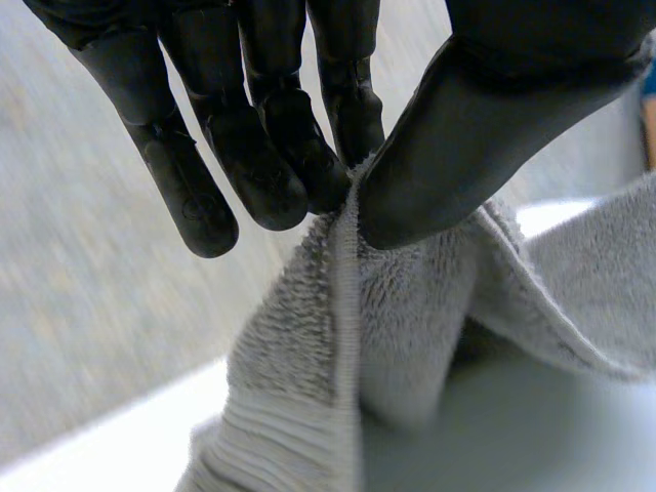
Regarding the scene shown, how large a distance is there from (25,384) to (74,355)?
5.9 centimetres

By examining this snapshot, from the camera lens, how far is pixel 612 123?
111.5 centimetres

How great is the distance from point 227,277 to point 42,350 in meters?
0.246

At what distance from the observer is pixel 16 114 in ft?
1.568

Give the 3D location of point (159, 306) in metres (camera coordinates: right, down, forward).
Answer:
(-0.237, 0.081, 0.561)

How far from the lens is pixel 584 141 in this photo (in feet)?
3.446

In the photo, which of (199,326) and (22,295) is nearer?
(22,295)

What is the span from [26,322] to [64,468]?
0.179m

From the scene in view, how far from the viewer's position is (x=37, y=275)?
492 mm

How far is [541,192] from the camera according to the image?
3.181 ft

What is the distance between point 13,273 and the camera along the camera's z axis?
0.481 metres

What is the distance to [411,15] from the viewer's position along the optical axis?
0.760 meters

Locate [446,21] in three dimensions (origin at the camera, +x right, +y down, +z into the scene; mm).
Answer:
(237, -462, 806)

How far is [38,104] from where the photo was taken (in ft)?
1.598

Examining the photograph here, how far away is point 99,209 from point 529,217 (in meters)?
0.793
